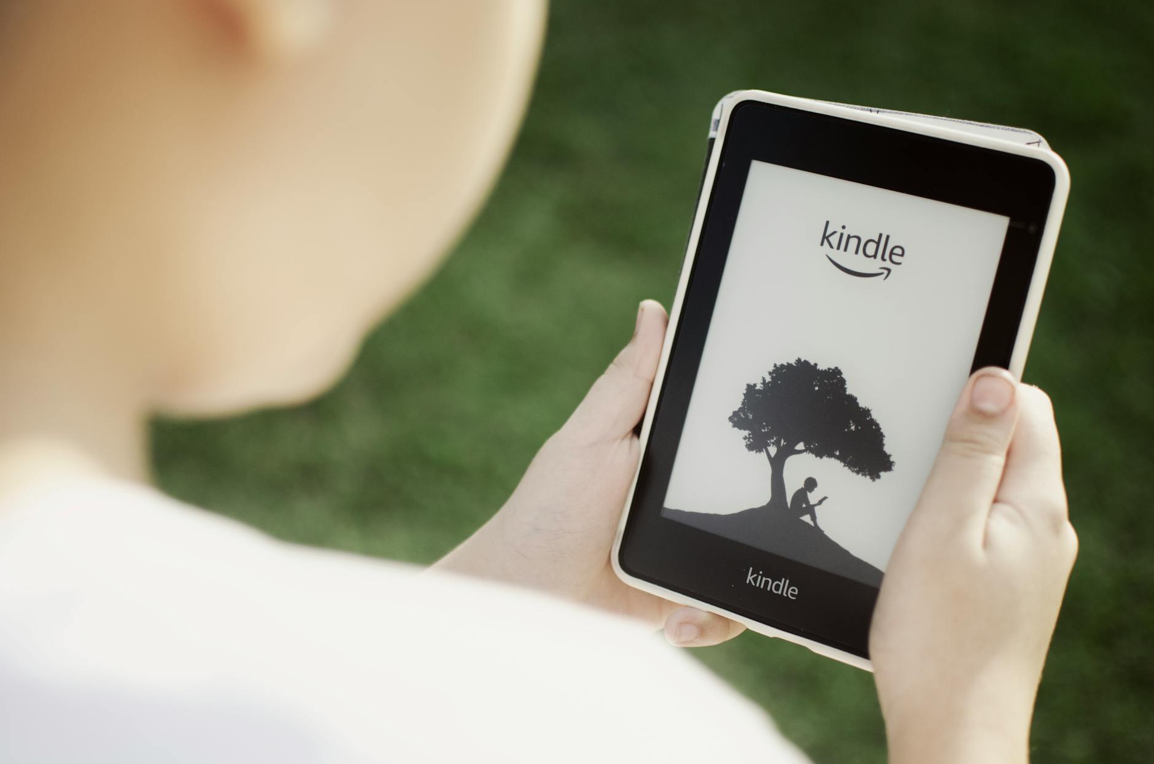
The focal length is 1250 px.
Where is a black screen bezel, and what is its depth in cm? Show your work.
Position in the image: (996, 340)
Endpoints: (696, 599), (913, 133)
Span in the image = √((913 - 696)² + (599 - 133)²) = 514 px
Physical span ≈ 16.9 cm
Distance from the camera = focal length · physical span / span in the image = 1250 · 16.9 / 514 = 41.1 cm
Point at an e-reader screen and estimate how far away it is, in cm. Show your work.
Position in the image: (831, 367)
Endpoints: (765, 551), (894, 191)
Span in the image = √((894 - 765)² + (551 - 191)²) = 382 px
Physical span ≈ 12.5 cm
Distance from the camera = focal length · physical span / span in the image = 1250 · 12.5 / 382 = 40.9 cm
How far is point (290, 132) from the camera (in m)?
0.262
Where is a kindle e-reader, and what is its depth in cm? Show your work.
Position in the image: (828, 350)
Endpoints: (713, 609), (930, 119)
Span in the image = √((930 - 713)² + (609 - 119)²) = 536 px
Physical span ≈ 17.6 cm
Distance from the camera = focal length · physical span / span in the image = 1250 · 17.6 / 536 = 41.0 cm
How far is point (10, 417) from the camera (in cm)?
26.6
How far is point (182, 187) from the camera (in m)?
0.260
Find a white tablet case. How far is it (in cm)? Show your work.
Position in the image: (878, 118)
Endpoints: (652, 593), (952, 118)
Span in the image = √((952 - 652)² + (593 - 118)²) = 562 px
Physical span ≈ 18.0 cm
Distance from the camera = focal length · physical span / span in the image = 1250 · 18.0 / 562 = 40.0 cm
